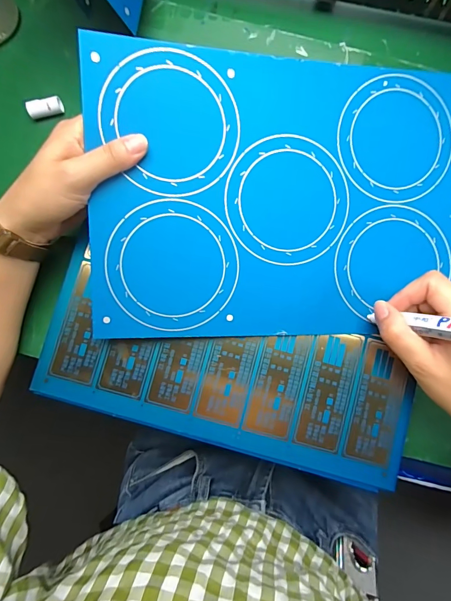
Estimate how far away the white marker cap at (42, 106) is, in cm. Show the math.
Opposite edges: (26, 112), (62, 103)
Physical span ≈ 3.4 cm
Span in the image = √((62 - 26)² + (112 - 103)²) = 37 px
Focal length ≈ 350 px
Distance from the camera = focal length · physical span / span in the image = 350 · 3.4 / 37 = 32.2 cm
